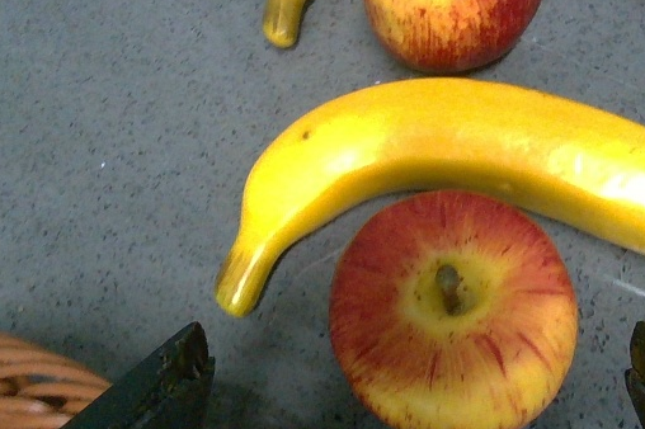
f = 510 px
<question>For reaching the banana at (560,158), does the apple basket at (22,390) go up or down in the picture?</question>
<answer>up</answer>
<question>On which side of the banana at (560,158) do the gripper's jaws appear in the photo, left or right?</question>
<answer>left</answer>
<question>The apple basket at (22,390) is fixed in place; which horizontal direction should the banana at (560,158) be shifted to reach it?</question>
<answer>left</answer>
